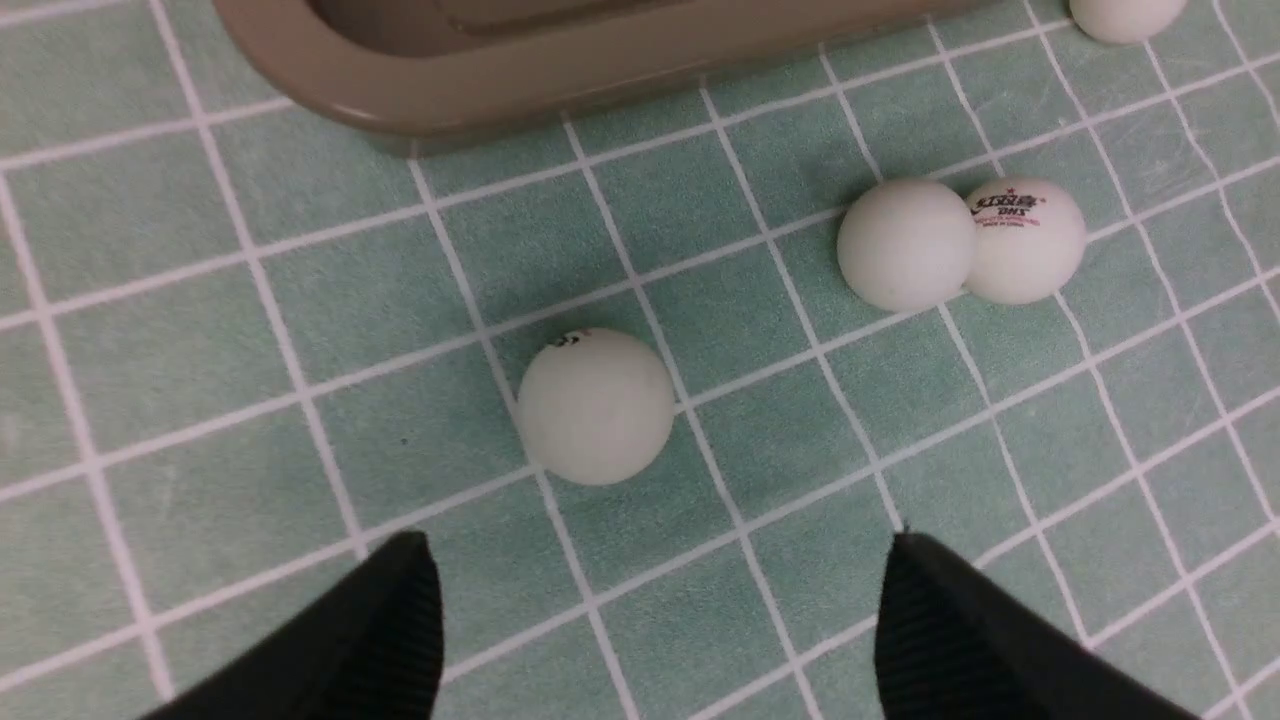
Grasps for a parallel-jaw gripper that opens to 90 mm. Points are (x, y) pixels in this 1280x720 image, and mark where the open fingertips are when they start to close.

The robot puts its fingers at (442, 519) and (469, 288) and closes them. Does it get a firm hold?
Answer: No

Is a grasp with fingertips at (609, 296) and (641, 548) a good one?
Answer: Yes

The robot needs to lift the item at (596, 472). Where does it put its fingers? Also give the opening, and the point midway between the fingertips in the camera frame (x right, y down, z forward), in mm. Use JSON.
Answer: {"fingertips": [[512, 330], [652, 508]], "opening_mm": 61, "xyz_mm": [-16, 13, 240]}

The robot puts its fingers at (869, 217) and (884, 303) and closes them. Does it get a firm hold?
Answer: No

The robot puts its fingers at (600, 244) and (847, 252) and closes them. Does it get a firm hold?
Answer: No

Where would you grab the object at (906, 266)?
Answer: [[826, 179], [936, 343]]

